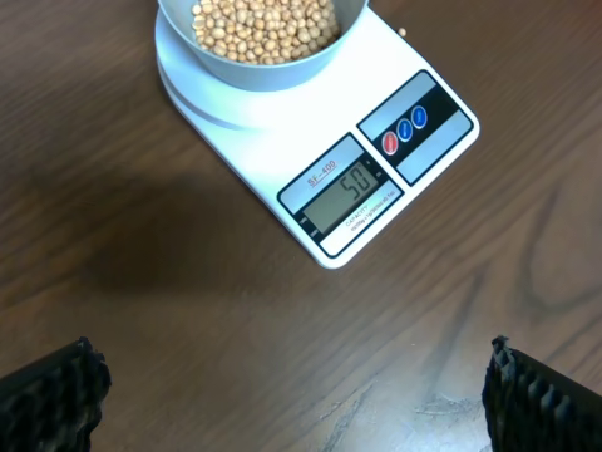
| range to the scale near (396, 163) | 274 mm |
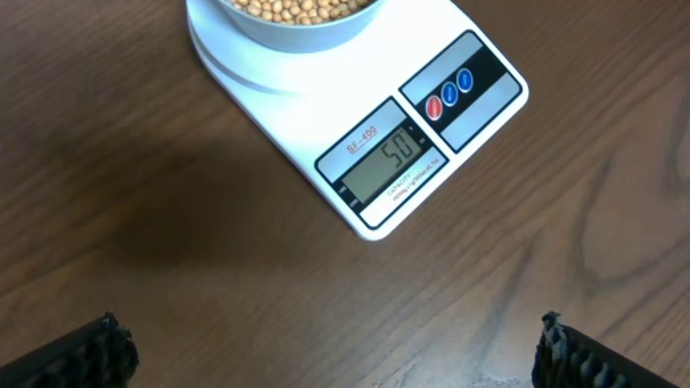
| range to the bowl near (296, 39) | 227 mm |
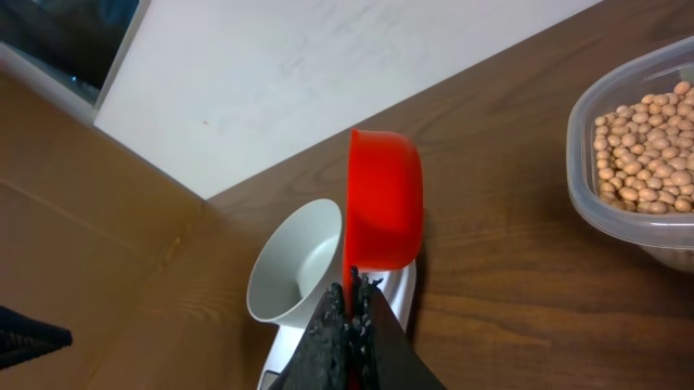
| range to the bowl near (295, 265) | 359 mm |
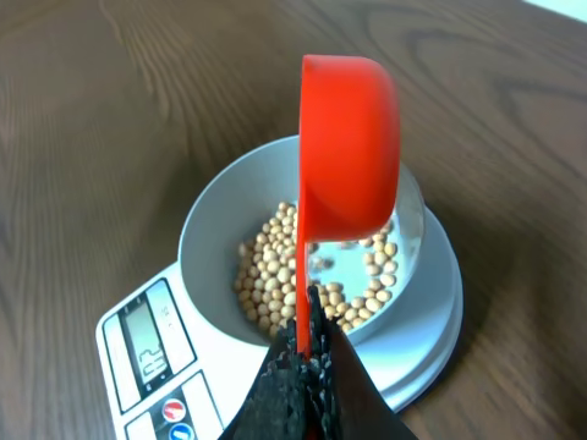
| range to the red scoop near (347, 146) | 103 mm |
